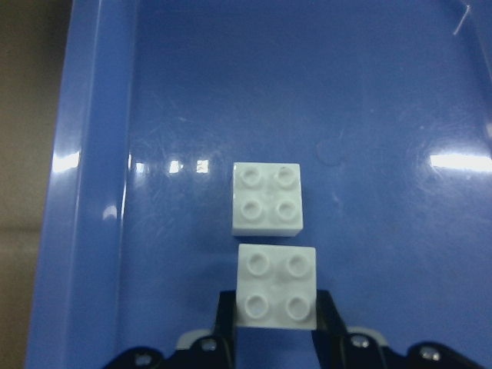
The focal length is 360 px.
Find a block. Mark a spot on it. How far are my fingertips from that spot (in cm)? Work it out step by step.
Where the fingertips would meet: at (274, 315), depth ≈ 16.0 cm
Block: at (275, 290), depth ≈ 14.1 cm
Ahead = object depth - fingertip depth = 14.1 - 16.0 = -1.9 cm
Right of the fingertips ≈ -0.1 cm
Down from the fingertips ≈ -1.7 cm
Straight-line distance = √(ahead² + right² + down²) = √((-1.9)² + (-0.1)² + (-1.7)²) = 2.6 cm
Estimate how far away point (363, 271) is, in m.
0.175
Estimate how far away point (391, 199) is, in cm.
18.8
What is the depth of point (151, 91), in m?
0.200
